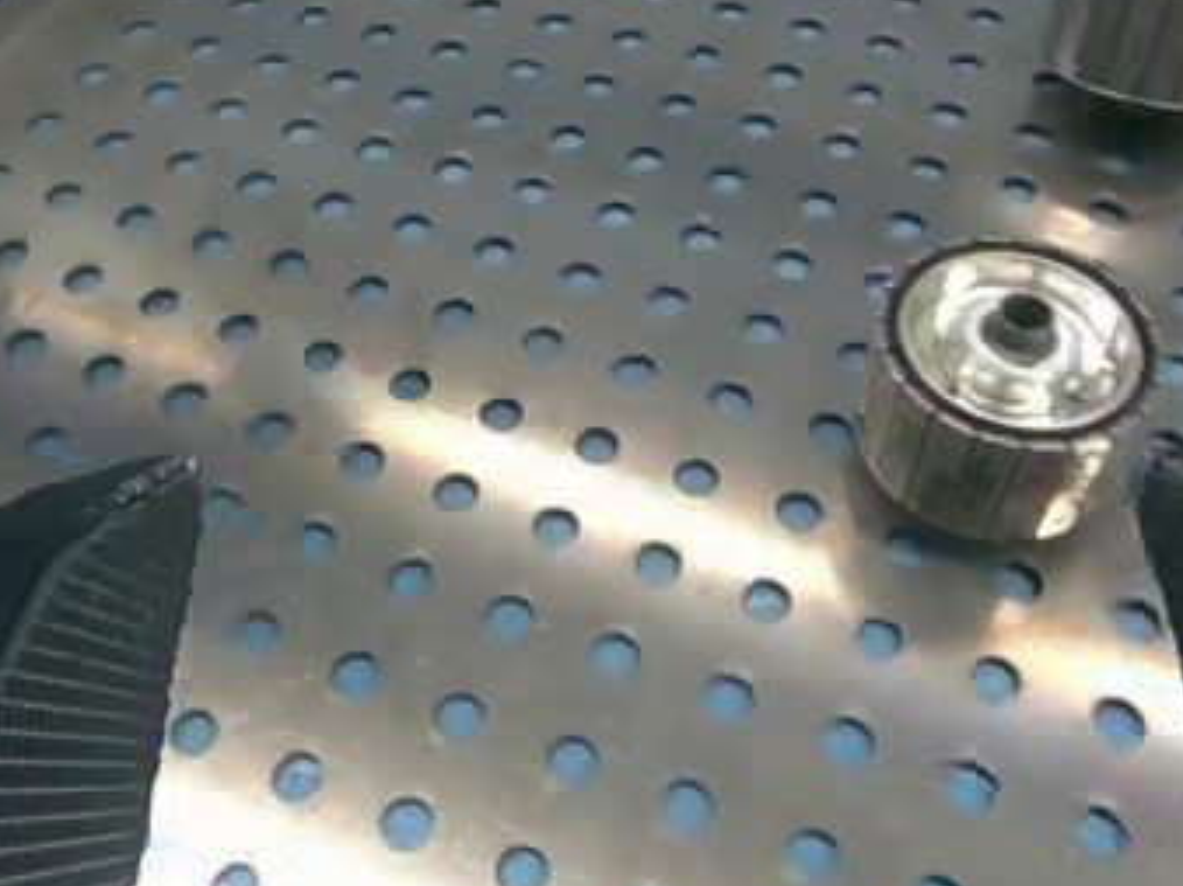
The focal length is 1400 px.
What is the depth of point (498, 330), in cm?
22.7
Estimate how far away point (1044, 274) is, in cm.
19.8
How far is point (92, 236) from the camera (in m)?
0.244
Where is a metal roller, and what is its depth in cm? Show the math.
Position in the image: (1013, 351)
Edge pixels: (986, 537), (1026, 245)
Size in pixels = sqrt((1026 - 986)^2 + (537 - 245)^2) = 295 px
Real size ≈ 4.2 cm
Depth = focal length * real size / size in pixels = 1400 * 4.2 / 295 = 19.9 cm
